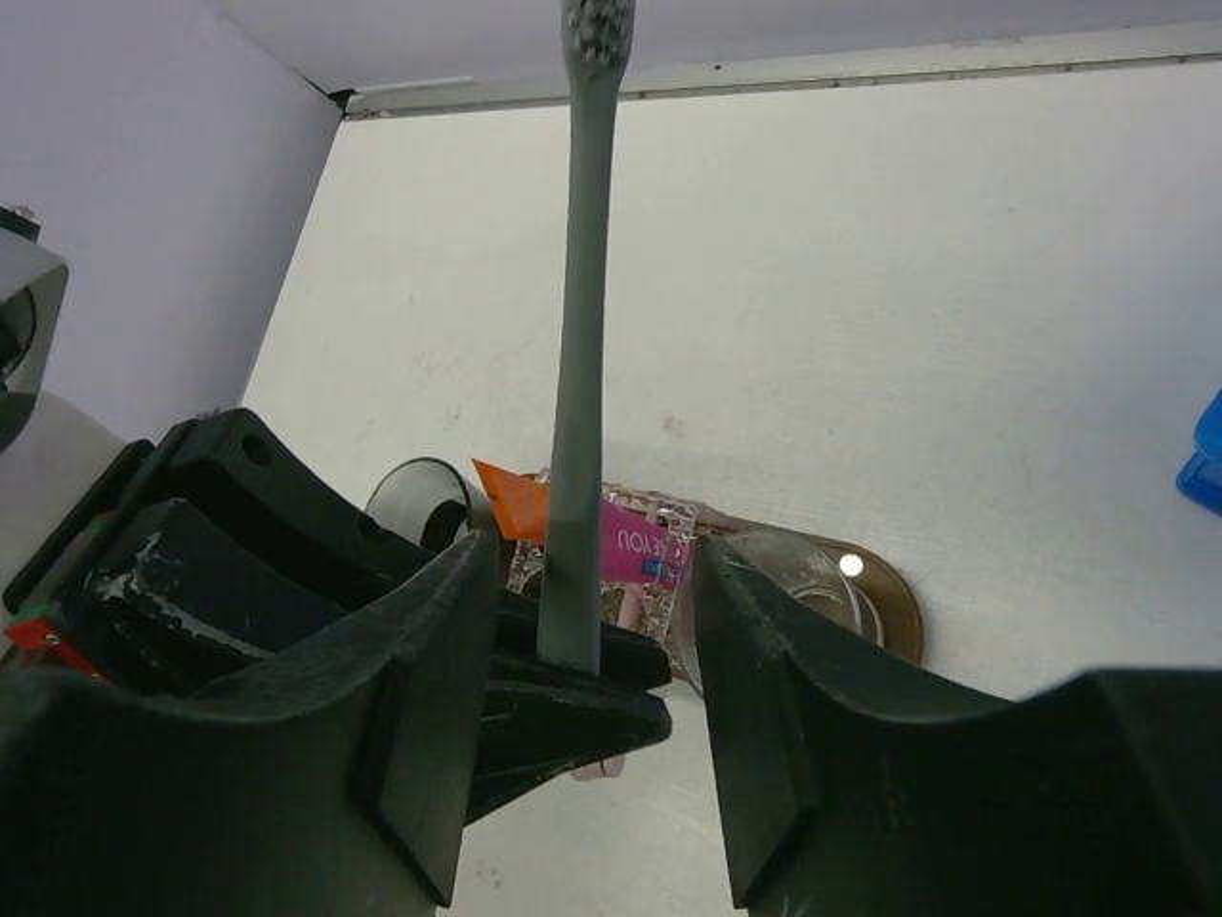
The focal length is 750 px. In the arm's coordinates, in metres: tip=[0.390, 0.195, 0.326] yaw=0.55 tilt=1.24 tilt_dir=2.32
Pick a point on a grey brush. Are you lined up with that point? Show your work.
Grey brush: at (596, 29)
Going straight down, the gripper lands at: (880, 649)
Error right in the image ~ 0.034 m (measured parallel to the ground, though from here the point appears left of the landing spot)
Error up in the image ~ 0.056 m
Image right, in the arm's axes = (cos(yaw), sin(yaw)) = (cos(0.55), sin(0.55)) = (0.853, 0.523)
Image up, in the arm's axes = (-sin(yaw), cos(yaw)) = (-0.523, 0.853)
Move = error right * image right + error up * image up = 0.034 * (0.853, 0.523) + 0.056 * (-0.523, 0.853) = (0.000, 0.066) m
Target = tip + move = (0.390, 0.195) + (0.000, 0.066) = (0.390, 0.261) m
Length of the move = sqrt(0.000**2 + 0.066**2) = 0.066 m
Lined up (within 0.02 m)? 0.066 >= 0.02, so no
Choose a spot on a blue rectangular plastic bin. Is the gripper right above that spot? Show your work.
Blue rectangular plastic bin: at (1198, 482)
Going straight down, the gripper lands at: (880, 649)
Error right in the image ~ 0.156 m
Error up in the image ~ 0.071 m
Image right, in the arm's axes = (cos(yaw), sin(yaw)) = (cos(0.55), sin(0.55)) = (0.853, 0.523)
Image up, in the arm's axes = (-sin(yaw), cos(yaw)) = (-0.523, 0.853)
Move = error right * image right + error up * image up = 0.156 * (0.853, 0.523) + 0.071 * (-0.523, 0.853) = (0.096, 0.142) m
Target = tip + move = (0.390, 0.195) + (0.096, 0.142) = (0.486, 0.337) m
Length of the move = sqrt(0.096**2 + 0.142**2) = 0.171 m
Lined up (within 0.02 m)? 0.171 >= 0.02, so no
